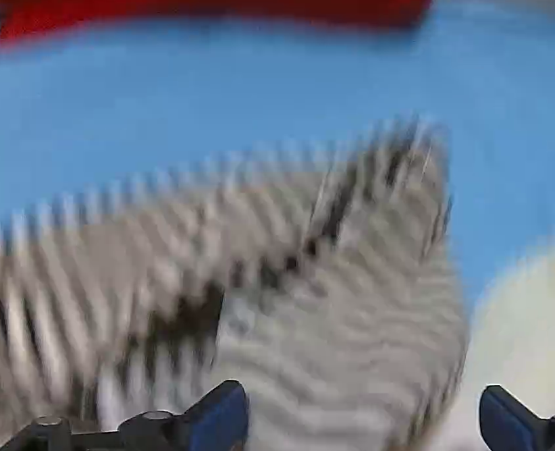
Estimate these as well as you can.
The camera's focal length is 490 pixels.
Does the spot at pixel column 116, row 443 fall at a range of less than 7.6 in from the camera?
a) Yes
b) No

a) Yes

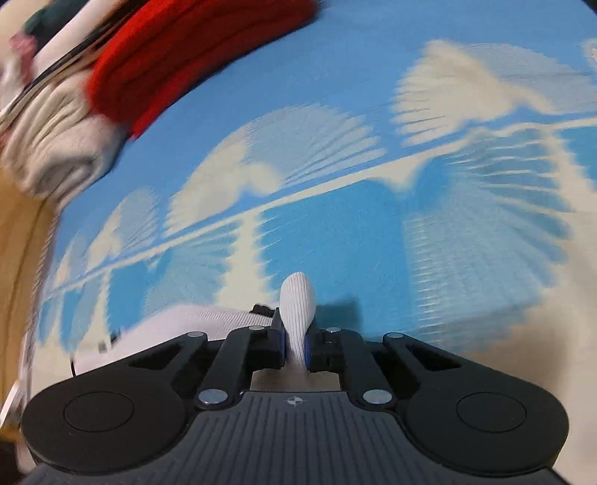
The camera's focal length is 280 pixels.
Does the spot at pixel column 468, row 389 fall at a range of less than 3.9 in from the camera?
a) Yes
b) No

a) Yes

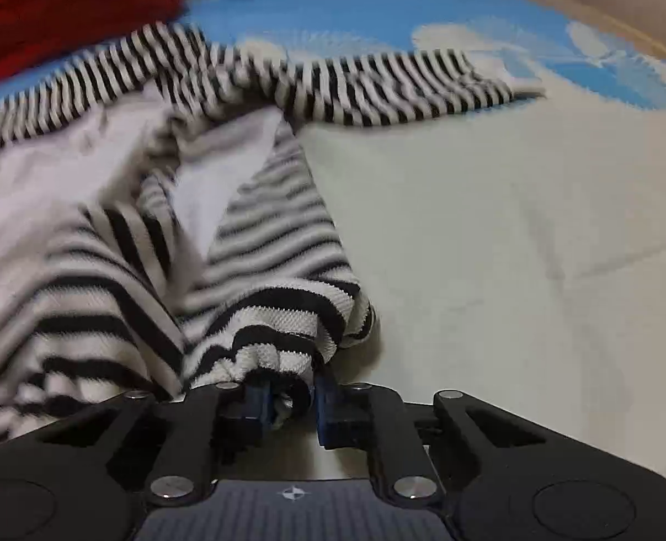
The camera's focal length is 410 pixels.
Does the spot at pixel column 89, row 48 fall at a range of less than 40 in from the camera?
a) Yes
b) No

a) Yes

